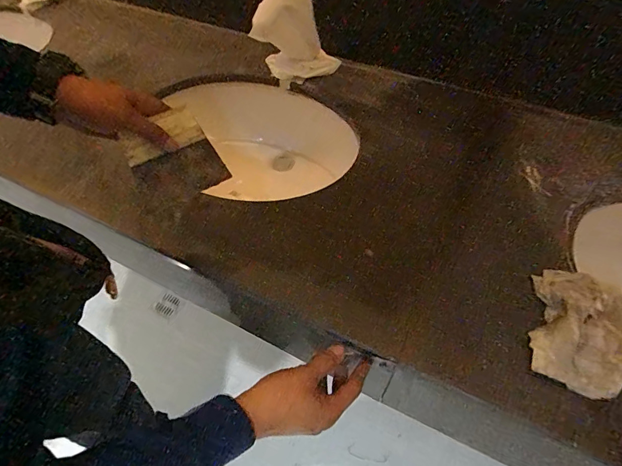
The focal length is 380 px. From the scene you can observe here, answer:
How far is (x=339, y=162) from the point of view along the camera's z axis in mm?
886

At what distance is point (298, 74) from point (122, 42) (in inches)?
24.07

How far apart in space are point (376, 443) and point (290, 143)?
84.0cm

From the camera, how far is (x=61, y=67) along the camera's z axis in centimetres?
39.3

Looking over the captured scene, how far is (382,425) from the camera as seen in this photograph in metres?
1.069

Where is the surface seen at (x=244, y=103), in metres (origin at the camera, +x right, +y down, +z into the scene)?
(-0.157, -0.307, 0.905)

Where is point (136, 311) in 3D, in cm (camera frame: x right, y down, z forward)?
(-63.2, 28.3, 138.8)

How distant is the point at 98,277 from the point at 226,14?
747 millimetres

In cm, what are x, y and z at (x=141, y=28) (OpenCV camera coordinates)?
(-46.5, -56.2, 105.1)

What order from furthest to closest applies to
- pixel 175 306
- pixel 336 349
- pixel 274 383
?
pixel 175 306 > pixel 336 349 > pixel 274 383

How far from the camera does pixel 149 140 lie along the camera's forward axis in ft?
1.433

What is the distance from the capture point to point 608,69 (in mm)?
602

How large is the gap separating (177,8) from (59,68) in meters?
0.755

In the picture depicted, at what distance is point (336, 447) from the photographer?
107.3cm

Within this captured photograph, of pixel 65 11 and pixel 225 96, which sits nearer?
pixel 225 96

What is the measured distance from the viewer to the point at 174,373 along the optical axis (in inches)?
52.47

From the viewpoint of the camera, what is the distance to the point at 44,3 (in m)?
1.009

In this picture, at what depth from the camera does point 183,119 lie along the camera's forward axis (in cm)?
45.0

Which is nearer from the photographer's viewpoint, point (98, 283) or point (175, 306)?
point (98, 283)

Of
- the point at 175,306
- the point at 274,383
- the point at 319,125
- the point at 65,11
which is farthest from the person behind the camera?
the point at 175,306

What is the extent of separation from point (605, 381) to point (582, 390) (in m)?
0.028

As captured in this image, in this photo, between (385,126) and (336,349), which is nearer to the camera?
(336,349)

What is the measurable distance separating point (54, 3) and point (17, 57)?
2.894 ft
